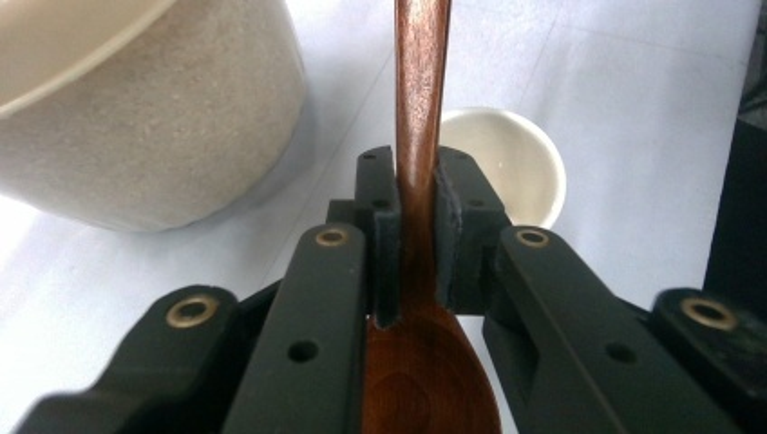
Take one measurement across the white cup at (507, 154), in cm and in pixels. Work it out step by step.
Real span ≈ 5.4 cm
Edges: (465, 109), (560, 211)
Span in pixels = √((560 − 465)² + (211 − 109)²) = 139 px
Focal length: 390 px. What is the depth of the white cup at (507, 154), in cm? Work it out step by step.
Depth = focal length × real span / span in pixels = 390 × 5.4 / 139 = 15.2 cm
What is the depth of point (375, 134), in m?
0.24
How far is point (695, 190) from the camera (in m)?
0.20
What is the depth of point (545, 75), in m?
0.24
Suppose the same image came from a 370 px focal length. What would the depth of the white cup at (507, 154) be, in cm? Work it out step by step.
Depth = focal length × real span / span in pixels = 370 × 5.4 / 139 = 14.4 cm
